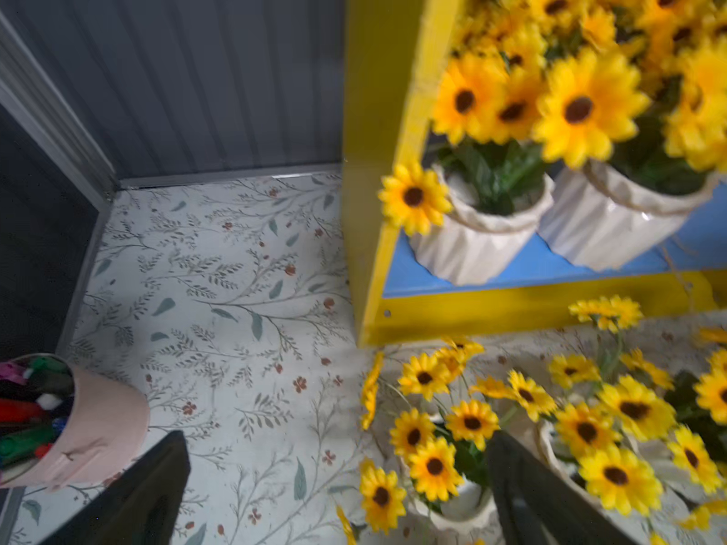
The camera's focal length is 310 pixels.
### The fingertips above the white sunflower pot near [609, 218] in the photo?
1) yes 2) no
2) no

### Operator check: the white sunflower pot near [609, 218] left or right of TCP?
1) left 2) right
2) right

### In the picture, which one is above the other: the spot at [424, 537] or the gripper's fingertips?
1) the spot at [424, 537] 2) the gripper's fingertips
2) the gripper's fingertips

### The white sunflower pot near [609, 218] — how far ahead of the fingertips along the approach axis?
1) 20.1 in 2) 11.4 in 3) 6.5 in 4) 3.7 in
3) 6.5 in

